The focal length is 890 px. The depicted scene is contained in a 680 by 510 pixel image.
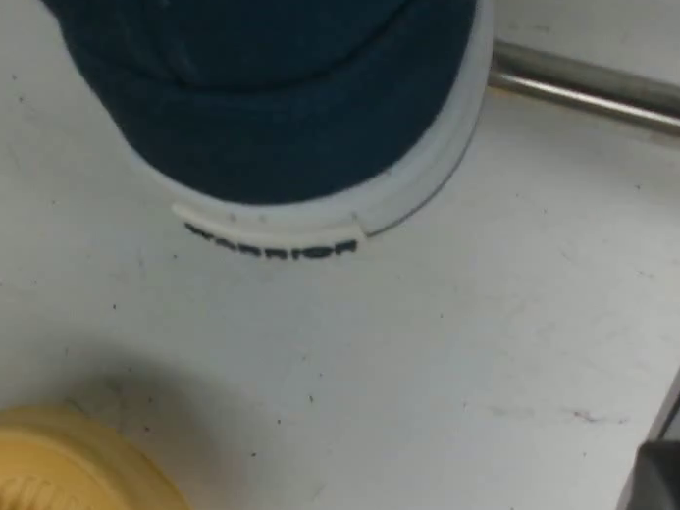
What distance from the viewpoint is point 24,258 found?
272 millimetres

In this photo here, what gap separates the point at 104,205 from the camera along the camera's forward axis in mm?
272

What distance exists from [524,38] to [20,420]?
17.4 centimetres

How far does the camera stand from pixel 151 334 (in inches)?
10.08

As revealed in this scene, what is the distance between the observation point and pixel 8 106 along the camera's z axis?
0.289 metres

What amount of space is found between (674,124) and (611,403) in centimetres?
7.9

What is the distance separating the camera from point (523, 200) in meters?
0.246

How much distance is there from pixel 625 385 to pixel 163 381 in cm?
12.6

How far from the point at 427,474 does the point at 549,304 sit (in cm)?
5.6

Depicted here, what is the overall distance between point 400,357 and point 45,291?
0.109 m

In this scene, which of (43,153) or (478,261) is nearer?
(478,261)

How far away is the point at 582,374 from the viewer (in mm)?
229

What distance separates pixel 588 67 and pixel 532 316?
7.4cm

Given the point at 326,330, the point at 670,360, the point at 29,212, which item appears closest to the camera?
the point at 670,360

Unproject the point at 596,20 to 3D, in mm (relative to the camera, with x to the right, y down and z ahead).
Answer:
(73, -67, 257)

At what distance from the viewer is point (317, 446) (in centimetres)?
23.7

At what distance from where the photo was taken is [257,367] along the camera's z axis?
0.247 m

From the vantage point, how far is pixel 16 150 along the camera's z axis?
0.284 m

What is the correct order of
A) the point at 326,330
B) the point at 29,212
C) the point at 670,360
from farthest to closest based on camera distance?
the point at 29,212, the point at 326,330, the point at 670,360

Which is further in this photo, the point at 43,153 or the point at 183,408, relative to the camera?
the point at 43,153

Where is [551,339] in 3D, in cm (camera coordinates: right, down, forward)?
(5.6, 2.2, 23.3)

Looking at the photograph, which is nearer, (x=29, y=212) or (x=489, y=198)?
(x=489, y=198)

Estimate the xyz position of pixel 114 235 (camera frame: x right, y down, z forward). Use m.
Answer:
(-0.067, -0.006, 0.268)
